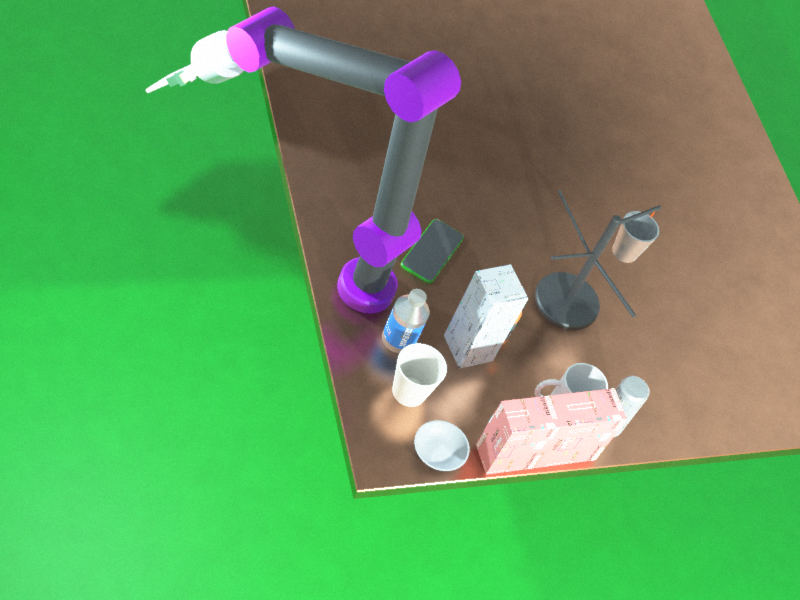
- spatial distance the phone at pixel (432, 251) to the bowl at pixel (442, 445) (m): 0.4
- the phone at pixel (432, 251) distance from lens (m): 2.5
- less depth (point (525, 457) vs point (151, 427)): point (525, 457)
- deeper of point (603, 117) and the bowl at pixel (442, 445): point (603, 117)
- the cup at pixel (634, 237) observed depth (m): 2.4
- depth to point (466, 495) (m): 3.3
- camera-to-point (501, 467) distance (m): 2.3
